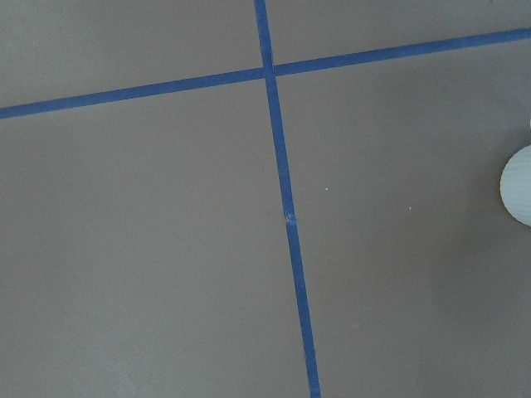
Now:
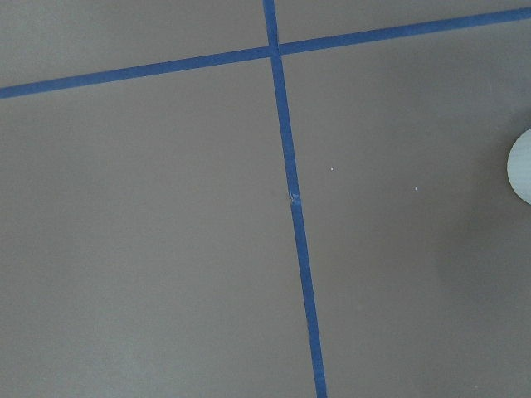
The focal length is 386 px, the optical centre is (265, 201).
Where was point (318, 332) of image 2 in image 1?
[313, 350]
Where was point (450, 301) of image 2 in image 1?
[445, 319]
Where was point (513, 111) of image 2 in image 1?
[505, 131]
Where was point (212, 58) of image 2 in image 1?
[207, 79]
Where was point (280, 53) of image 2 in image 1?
[275, 74]
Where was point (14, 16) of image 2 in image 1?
[8, 37]
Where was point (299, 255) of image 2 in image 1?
[295, 275]
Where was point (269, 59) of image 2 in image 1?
[263, 80]
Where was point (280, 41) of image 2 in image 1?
[275, 63]
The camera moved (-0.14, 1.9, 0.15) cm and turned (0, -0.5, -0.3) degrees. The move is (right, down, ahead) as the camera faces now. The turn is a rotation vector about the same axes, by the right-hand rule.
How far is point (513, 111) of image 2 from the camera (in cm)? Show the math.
Same point in image 1: (505, 131)
Lens distortion: small
With the camera's turn undone = (505, 131) rotated by (0, 0.5, 0.3) degrees = (510, 132)
Disparity in y = 132 - 111 = 21 px
Pixels from centre = 132 - 201 = -69 px
Depth = (focal length × move down - pixels from centre × move ahead) / disparity = (386 × 1.9 - (-69) × 0.15) / 21 = (733.4 - (-10.35)) / 21 = 743.75 / 21 = 35.4 cm
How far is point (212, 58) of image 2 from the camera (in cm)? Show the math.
Same point in image 1: (207, 79)
Lens distortion: small
With the camera's turn undone = (207, 79) rotated by (0, 0.5, 0.3) degrees = (211, 79)
Disparity in y = 79 - 58 = 21 px
Pixels from centre = 79 - 201 = -122 px
Depth = (focal length × move down - pixels from centre × move ahead) / disparity = (386 × 1.9 - (-122) × 0.15) / 21 = (733.4 - (-18.3)) / 21 = 751.7 / 21 = 35.8 cm
